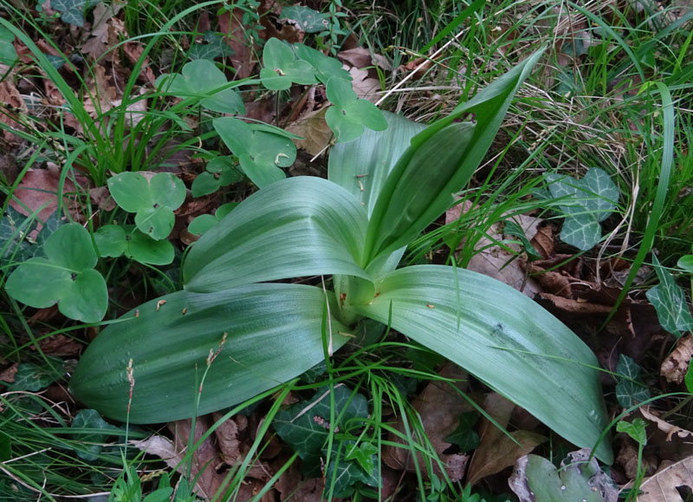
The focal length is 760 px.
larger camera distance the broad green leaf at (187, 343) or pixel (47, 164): pixel (47, 164)
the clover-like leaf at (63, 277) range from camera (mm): 458
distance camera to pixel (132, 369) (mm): 450
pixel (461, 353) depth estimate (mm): 437
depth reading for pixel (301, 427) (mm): 458
